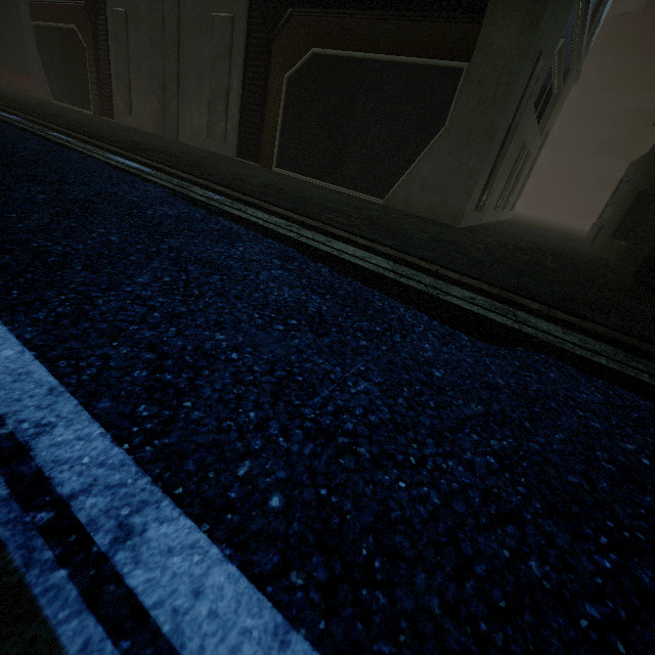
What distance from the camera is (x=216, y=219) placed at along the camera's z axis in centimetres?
381

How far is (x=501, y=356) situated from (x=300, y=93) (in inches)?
404

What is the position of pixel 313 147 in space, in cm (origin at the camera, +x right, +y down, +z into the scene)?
(-41, -536, 978)

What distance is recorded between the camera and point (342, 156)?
937 cm

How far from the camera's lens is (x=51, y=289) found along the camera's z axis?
5.79ft

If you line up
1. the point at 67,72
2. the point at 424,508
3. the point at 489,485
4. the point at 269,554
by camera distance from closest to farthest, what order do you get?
the point at 269,554 → the point at 424,508 → the point at 489,485 → the point at 67,72

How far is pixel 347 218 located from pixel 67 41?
62.6 feet

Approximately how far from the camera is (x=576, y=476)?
140cm

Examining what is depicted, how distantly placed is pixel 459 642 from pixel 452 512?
14.1 inches

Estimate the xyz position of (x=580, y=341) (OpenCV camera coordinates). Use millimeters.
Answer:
(2261, 123, 2924)

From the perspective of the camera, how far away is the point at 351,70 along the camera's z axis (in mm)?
8562

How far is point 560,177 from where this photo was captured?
37688mm

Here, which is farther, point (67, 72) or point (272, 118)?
point (67, 72)

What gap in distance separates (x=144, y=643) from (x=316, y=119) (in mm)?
11038

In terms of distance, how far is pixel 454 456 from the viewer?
4.40 feet

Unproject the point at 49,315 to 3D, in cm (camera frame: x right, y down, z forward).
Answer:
(-132, -6, 156)

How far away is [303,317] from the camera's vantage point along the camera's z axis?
2.12 meters

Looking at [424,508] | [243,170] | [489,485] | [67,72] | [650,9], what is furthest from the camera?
[650,9]

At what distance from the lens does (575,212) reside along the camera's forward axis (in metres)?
37.8

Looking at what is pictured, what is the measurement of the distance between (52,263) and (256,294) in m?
1.23

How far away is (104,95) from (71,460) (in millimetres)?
19611

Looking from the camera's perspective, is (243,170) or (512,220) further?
(512,220)

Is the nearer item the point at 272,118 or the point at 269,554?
the point at 269,554
